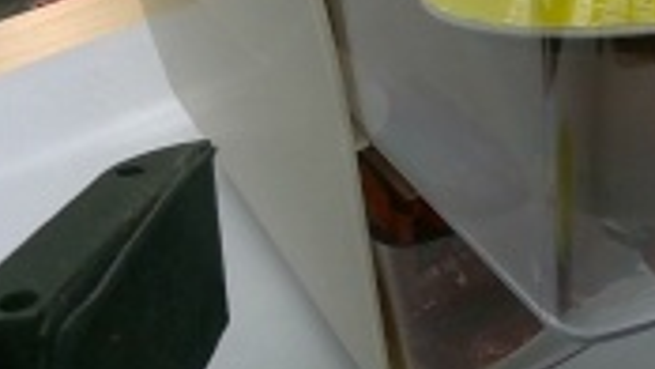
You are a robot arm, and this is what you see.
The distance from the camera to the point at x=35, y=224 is 30cm.
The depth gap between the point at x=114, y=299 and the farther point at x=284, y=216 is 13cm.
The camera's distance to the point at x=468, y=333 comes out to 17cm.
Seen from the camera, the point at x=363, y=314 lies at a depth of 17cm.
